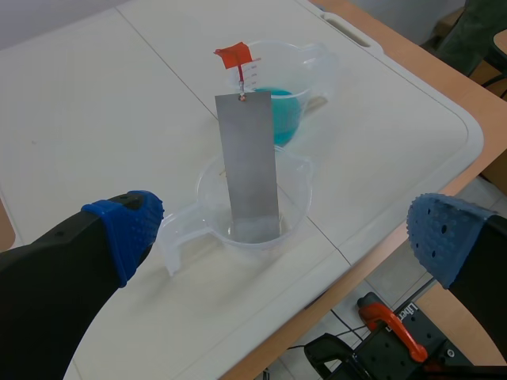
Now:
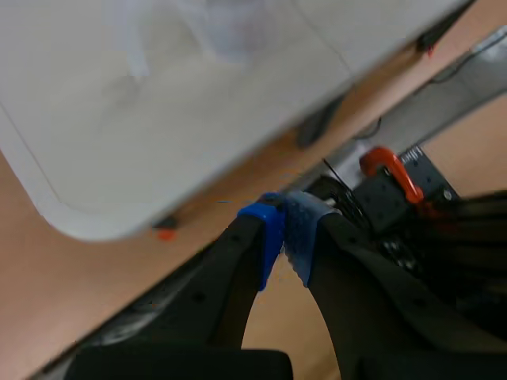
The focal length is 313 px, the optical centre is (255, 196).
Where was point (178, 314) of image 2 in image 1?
on the gripper
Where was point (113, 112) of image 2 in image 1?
[154, 317]
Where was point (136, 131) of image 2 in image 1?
[174, 335]
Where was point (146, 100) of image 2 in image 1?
[183, 307]
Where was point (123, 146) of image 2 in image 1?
[161, 352]
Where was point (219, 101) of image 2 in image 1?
[246, 306]
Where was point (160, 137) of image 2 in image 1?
[195, 341]
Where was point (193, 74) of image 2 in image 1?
[224, 281]
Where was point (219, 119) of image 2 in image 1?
[246, 323]
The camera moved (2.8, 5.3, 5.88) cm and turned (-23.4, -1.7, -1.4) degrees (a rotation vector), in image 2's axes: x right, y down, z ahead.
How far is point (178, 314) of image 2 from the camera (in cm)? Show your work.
In image 1: it moves with the camera, so can't triangulate
Estimated depth ≈ 6.5 cm
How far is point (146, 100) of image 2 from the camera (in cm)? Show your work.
In image 1: (183, 307)
Lens distortion: small
With the camera's turn undone = (183, 307) rotated by (23.4, 1.7, 1.4) degrees = (195, 173)
Parallax in y = 173 − 100 = 73 px
Pixels from centre = 173 − 196 = -23 px
Depth = (focal length × move down − pixels from centre × move ahead) / parallax = (313 × 5.3 − (-23) × 5.88) / 73 = (1658.9 − (-135.24)) / 73 = 1794.14 / 73 = 24.6 cm
